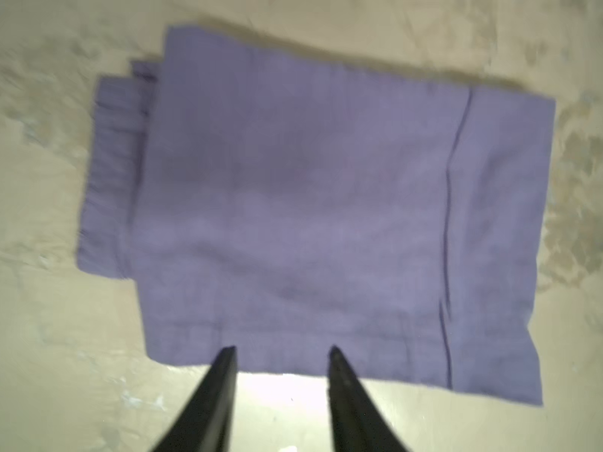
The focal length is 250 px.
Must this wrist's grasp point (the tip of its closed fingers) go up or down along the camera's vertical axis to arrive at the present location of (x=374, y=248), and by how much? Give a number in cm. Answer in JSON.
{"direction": "up", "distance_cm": 3.2}

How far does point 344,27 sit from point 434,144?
135 mm

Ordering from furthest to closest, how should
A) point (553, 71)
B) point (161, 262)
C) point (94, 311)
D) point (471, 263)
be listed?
point (553, 71)
point (471, 263)
point (94, 311)
point (161, 262)

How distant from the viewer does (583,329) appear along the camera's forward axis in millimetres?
279

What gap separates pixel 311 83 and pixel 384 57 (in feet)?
0.301

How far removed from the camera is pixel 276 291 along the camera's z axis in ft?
0.652

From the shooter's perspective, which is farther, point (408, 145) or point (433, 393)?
point (433, 393)

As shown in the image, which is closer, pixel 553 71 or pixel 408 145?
pixel 408 145

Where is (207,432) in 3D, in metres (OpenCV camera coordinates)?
(-0.023, 0.047, 0.061)

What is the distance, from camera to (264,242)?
0.194 metres

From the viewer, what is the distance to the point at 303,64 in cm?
20.7

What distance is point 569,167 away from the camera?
27.6cm

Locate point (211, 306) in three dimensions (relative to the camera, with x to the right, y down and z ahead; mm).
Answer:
(-69, 57, 190)

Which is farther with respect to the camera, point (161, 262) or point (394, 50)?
point (394, 50)

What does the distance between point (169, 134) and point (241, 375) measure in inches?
7.94

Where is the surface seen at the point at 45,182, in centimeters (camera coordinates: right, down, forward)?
(-22.1, -3.5, 20.1)

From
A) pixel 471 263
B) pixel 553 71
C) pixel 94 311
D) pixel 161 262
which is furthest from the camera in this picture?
pixel 553 71

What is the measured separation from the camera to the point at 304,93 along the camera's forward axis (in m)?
0.203

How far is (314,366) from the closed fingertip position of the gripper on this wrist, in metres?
0.135

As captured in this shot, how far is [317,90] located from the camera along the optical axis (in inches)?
8.08

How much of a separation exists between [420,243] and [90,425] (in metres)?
0.317

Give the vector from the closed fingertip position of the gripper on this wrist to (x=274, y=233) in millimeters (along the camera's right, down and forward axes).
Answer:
(-14, -43, 100)

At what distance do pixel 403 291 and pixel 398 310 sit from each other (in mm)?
17

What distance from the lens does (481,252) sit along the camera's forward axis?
0.240 m

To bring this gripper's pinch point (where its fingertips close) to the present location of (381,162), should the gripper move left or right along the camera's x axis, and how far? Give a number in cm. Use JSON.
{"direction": "right", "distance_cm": 7.1}

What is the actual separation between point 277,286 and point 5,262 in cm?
23.3

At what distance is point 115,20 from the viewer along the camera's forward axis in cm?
21.0
